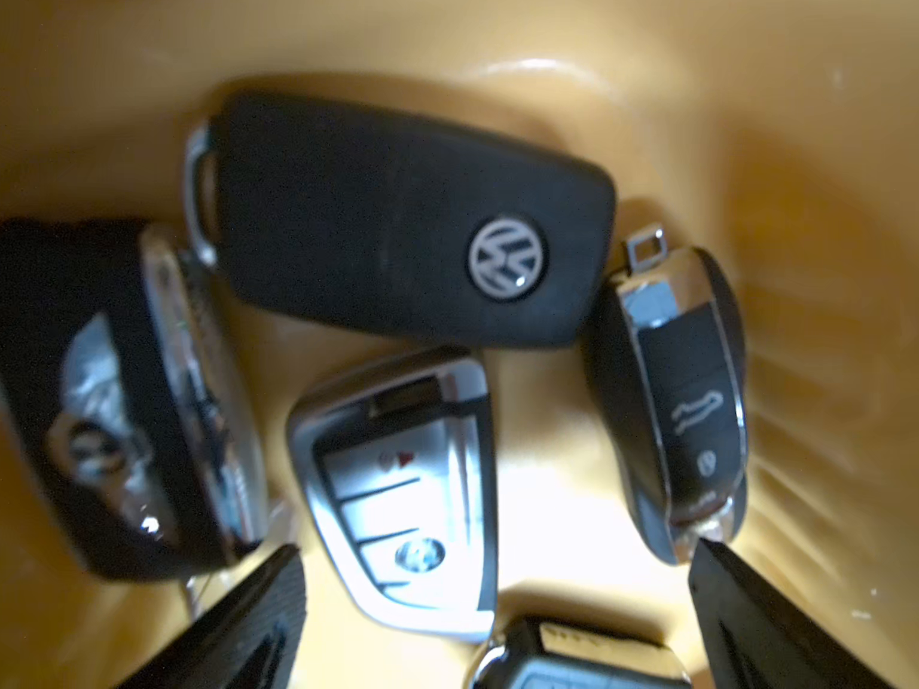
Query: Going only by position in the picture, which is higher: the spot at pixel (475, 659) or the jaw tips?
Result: In the picture, the jaw tips appear higher than the spot at pixel (475, 659).
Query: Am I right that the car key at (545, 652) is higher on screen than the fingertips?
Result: No.
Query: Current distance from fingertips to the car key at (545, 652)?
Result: Close to 3.7 cm.
